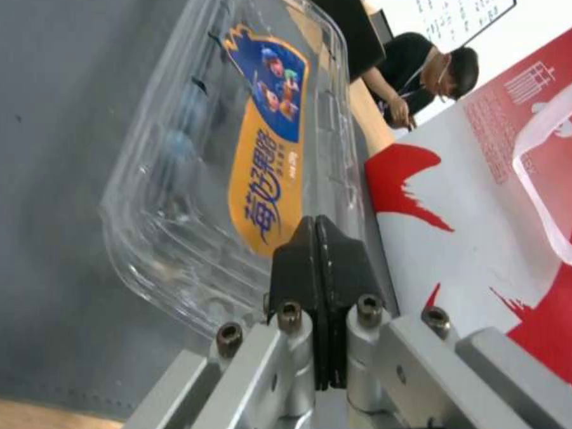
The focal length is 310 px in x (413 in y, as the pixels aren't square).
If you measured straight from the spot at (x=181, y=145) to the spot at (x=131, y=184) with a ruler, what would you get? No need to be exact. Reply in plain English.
The distance separating the spot at (x=181, y=145) and the spot at (x=131, y=184) is roughly 0.04 m.
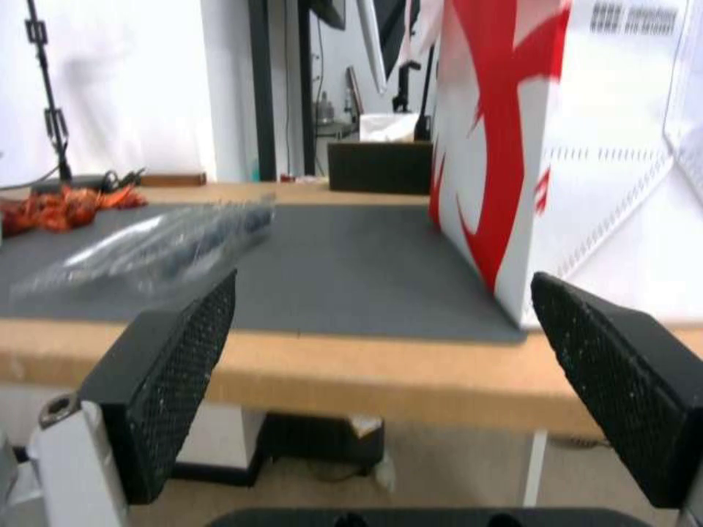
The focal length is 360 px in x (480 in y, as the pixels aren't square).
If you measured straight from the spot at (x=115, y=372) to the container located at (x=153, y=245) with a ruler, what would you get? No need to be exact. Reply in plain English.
The distance separating the spot at (x=115, y=372) and the container located at (x=153, y=245) is roughly 0.33 m.
